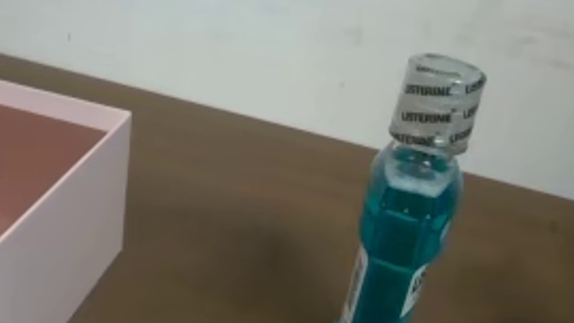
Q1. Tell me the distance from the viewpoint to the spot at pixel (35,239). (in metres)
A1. About 0.291 m.

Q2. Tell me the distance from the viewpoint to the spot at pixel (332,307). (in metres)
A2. About 0.408 m.

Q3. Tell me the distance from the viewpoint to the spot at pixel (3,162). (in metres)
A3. About 0.407 m.

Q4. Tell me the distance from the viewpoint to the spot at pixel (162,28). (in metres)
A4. About 0.635 m.

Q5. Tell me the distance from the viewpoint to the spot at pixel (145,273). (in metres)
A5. About 0.406 m.

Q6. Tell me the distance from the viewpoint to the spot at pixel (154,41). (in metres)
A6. About 0.642 m.

